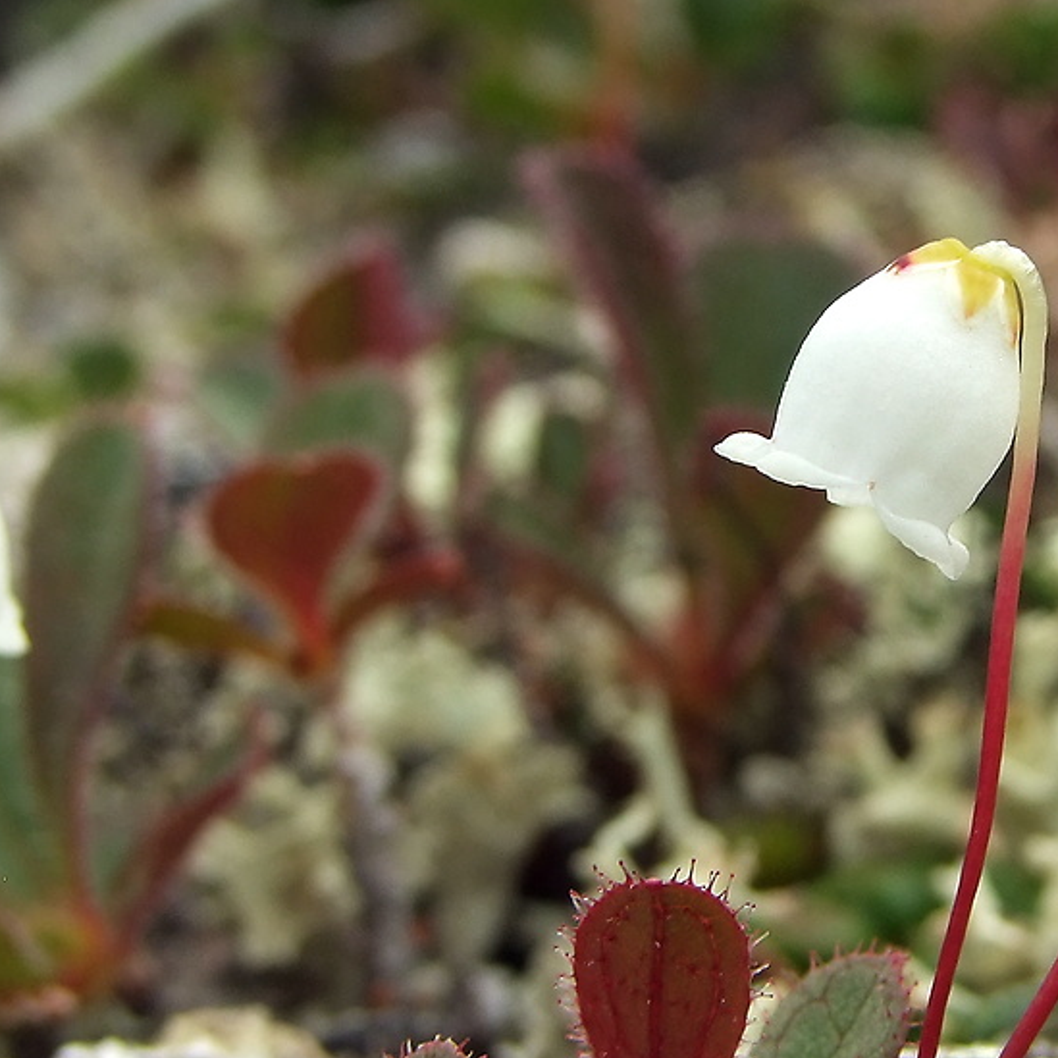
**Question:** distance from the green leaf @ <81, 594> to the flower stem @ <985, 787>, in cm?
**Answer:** Approximately 4.7 centimetres.

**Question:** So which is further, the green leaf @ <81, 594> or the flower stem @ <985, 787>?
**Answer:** The green leaf.

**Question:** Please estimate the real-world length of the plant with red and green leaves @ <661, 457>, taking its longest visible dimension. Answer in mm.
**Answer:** Approximately 28 millimetres.

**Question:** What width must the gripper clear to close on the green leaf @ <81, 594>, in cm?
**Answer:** Approximately 0.4 centimetres.

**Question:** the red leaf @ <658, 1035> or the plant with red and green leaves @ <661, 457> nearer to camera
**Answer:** The red leaf.

